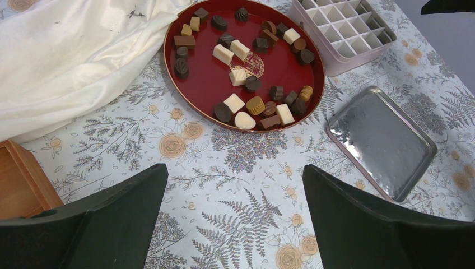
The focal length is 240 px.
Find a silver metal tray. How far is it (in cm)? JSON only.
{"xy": [386, 145], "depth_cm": 46.2}
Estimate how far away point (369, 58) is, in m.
0.52
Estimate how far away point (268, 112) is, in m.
0.41
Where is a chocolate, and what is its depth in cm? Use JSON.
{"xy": [218, 22], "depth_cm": 46.5}
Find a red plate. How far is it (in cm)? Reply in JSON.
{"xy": [205, 89], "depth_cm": 41.3}
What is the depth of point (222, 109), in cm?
38.7
